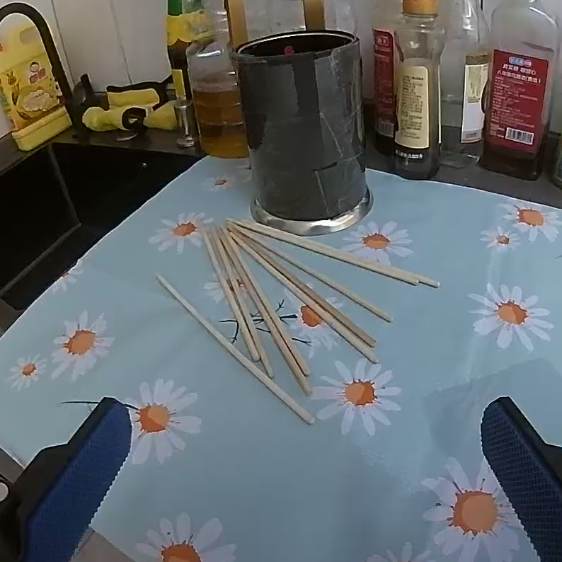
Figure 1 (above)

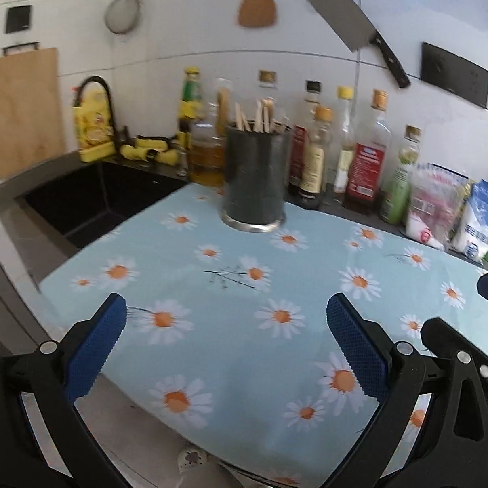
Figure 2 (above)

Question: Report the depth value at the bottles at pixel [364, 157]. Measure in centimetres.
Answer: Around 41.9 cm.

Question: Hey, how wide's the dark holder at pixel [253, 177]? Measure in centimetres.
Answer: Around 9.6 cm.

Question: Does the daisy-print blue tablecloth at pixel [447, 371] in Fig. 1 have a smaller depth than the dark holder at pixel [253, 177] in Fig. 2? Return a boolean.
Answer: True

